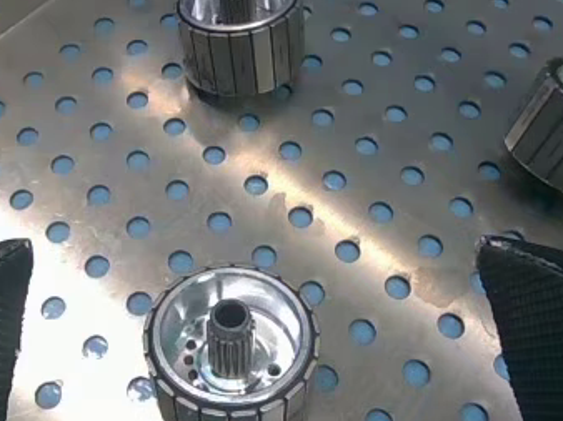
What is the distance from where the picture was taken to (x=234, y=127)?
0.700ft

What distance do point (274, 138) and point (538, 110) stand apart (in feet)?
0.249

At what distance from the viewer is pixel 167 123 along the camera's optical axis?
8.34 inches

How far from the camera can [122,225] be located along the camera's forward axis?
0.630ft

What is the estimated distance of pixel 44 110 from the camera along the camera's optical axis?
0.681 ft

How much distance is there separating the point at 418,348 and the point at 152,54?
0.423ft

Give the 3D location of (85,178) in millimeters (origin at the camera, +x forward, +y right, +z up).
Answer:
(198, -61, 10)

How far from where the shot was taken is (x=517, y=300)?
3.86 inches

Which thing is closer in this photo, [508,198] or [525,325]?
[525,325]

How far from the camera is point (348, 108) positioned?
0.221 metres

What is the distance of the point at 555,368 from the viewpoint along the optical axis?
88mm

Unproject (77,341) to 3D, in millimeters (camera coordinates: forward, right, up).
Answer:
(173, -55, -36)

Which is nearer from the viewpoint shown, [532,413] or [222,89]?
[532,413]

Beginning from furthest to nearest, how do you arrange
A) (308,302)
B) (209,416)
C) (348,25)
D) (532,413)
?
(348,25) > (308,302) > (209,416) > (532,413)

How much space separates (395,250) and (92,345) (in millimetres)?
90

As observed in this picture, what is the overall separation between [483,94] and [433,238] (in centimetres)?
6.1

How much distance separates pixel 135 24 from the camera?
9.07 inches

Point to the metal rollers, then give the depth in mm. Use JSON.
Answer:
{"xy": [232, 360], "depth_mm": 147}
